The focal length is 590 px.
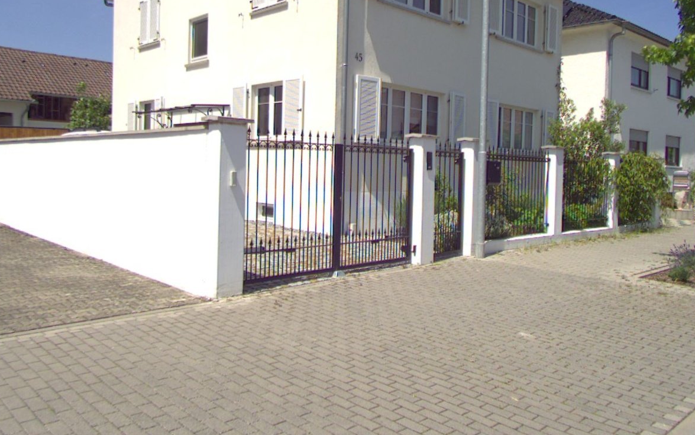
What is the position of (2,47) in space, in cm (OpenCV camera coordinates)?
(-1724, -816, 2795)

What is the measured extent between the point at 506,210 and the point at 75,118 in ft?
57.3

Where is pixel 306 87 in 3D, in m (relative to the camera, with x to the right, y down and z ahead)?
(-0.84, -2.54, 11.70)

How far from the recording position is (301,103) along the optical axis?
461 inches

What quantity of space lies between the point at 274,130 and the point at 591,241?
22.2ft

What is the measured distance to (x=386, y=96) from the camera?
494 inches

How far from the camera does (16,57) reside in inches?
1089

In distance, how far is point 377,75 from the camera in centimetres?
1188

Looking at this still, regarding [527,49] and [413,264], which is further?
[527,49]

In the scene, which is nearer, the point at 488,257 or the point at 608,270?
the point at 608,270

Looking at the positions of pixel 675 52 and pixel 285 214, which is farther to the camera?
pixel 285 214

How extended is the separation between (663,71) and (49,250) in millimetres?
23804

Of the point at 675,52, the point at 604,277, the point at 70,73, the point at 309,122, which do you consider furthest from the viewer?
the point at 70,73

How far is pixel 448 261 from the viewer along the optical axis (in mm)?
8986

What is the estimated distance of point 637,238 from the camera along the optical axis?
509 inches

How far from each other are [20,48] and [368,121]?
24.8 m

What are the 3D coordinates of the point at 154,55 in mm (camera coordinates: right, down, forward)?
(-5516, -4430, 16219)

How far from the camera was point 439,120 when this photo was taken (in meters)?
13.8

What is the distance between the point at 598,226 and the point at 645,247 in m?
1.52

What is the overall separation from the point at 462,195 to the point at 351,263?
270 cm

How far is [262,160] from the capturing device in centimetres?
1280

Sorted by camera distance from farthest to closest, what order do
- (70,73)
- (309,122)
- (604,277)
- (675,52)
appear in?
1. (70,73)
2. (309,122)
3. (675,52)
4. (604,277)

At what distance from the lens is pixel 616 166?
534 inches
